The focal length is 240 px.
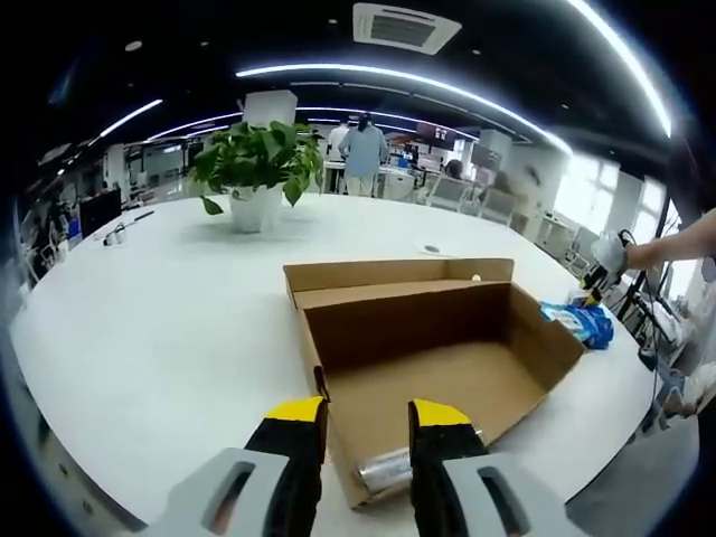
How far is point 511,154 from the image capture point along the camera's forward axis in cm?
406.1

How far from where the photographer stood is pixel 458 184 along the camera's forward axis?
7.726ft

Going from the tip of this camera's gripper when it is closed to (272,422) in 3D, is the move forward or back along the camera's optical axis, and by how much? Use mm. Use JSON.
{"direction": "back", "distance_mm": 50}

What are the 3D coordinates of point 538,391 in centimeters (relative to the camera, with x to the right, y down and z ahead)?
(23.3, 13.6, 23.9)

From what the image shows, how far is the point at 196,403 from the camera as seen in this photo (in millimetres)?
177

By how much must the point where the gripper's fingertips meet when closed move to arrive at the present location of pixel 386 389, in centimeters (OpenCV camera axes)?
(2.2, 5.4, 11.1)

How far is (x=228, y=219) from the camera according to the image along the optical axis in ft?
2.07

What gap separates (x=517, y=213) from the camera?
2867mm

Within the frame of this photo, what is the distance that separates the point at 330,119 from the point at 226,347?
6431 millimetres

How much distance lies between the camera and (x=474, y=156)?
2748 millimetres

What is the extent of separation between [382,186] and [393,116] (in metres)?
3.45

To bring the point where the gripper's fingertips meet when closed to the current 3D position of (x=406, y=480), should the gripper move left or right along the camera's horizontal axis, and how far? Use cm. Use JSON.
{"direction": "right", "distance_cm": 3.2}

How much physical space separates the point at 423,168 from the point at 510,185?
1359 mm

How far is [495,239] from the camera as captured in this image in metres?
0.81

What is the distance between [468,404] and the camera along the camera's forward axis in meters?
0.23

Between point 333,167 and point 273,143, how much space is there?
2.75 m

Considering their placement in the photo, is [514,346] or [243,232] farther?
[243,232]

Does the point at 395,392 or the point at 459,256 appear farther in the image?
the point at 459,256

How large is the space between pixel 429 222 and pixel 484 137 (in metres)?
5.39

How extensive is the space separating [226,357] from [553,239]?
15.103 ft

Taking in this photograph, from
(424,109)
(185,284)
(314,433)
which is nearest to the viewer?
(314,433)

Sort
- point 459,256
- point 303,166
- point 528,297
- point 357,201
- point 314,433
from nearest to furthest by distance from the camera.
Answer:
point 314,433 → point 528,297 → point 303,166 → point 459,256 → point 357,201

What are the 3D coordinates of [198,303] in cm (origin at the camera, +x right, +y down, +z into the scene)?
(-26.7, 2.0, 30.2)

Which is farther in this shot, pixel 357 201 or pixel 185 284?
pixel 357 201

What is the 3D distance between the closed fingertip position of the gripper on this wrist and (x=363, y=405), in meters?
0.11

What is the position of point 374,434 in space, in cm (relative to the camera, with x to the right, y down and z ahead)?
(0.6, 13.2, 18.9)

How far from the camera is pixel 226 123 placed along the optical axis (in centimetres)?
385.1
